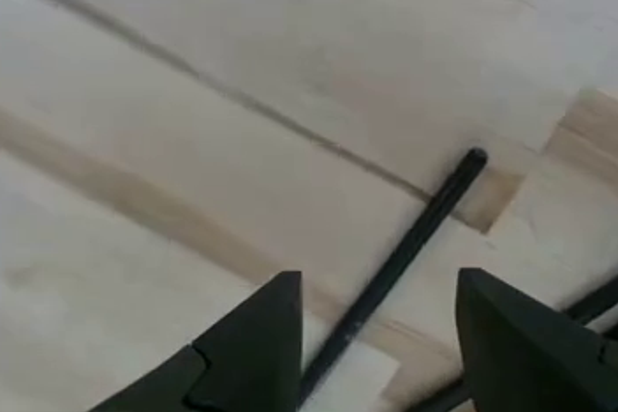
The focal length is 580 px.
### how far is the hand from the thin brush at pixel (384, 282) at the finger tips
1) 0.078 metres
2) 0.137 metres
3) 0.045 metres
3)

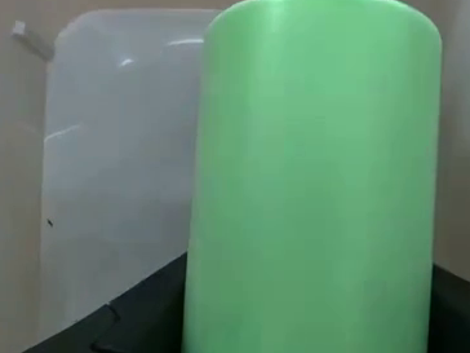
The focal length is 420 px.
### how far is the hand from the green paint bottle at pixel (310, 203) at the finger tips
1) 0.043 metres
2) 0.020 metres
1)

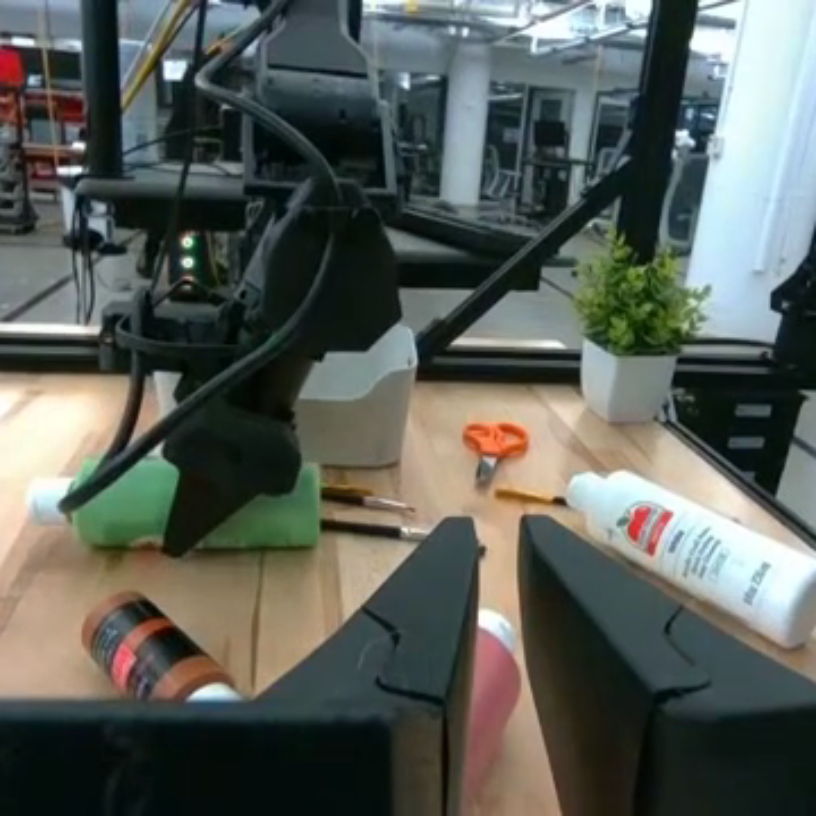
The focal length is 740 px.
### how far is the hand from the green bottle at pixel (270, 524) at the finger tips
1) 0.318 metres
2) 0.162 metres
1)

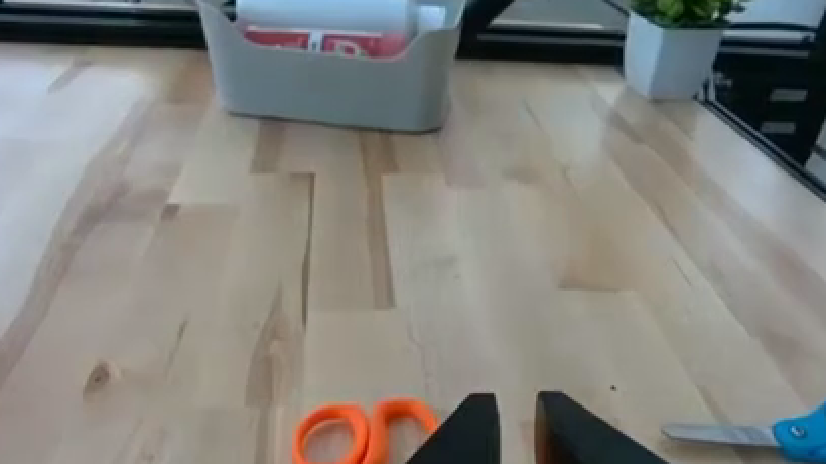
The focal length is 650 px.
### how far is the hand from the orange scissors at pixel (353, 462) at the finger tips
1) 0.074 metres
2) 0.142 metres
2)

